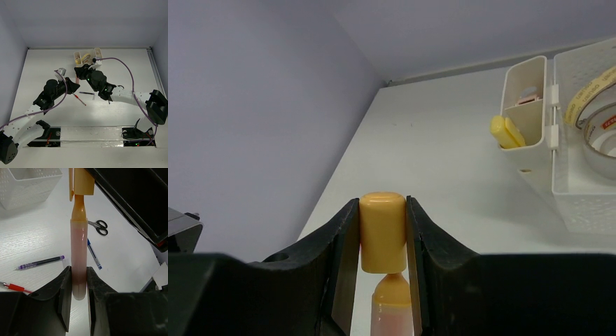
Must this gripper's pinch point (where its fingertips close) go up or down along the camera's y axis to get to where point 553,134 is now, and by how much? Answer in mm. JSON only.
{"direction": "up", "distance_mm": 56}

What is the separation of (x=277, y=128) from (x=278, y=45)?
174mm

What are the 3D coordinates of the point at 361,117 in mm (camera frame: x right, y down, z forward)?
(-87, -143, 759)

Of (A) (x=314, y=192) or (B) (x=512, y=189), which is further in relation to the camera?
(A) (x=314, y=192)

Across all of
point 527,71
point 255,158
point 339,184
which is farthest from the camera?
point 339,184

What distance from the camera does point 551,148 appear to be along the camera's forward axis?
27.8cm

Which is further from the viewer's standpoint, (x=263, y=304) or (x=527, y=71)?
(x=527, y=71)

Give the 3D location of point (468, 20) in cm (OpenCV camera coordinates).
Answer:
(14.7, -29.1, 53.5)

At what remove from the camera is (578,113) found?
328mm

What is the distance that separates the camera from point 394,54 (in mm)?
699

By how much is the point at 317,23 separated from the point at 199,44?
25.6 cm

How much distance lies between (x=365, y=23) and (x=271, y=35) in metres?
0.214

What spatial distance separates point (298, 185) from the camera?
0.643m

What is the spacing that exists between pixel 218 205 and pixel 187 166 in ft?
0.292

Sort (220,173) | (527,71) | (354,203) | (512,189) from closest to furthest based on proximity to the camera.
(354,203) < (527,71) < (512,189) < (220,173)

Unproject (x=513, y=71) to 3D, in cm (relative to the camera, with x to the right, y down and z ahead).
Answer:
(14.6, -11.9, 33.3)

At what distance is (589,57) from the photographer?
334 millimetres

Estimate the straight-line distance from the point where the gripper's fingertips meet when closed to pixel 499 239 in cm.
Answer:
27.3

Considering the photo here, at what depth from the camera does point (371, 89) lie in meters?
0.775

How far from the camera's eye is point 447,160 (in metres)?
0.496

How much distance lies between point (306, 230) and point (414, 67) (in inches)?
18.89

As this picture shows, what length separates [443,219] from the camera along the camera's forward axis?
1.425 feet

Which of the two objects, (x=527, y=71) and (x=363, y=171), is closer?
(x=527, y=71)

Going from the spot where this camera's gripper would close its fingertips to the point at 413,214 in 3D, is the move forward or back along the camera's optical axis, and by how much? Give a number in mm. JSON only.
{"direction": "back", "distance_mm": 31}

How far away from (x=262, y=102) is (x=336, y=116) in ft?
0.609

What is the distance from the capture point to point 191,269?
1.30 inches

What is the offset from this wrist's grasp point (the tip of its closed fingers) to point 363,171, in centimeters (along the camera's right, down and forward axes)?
(-6.1, -1.5, 46.7)
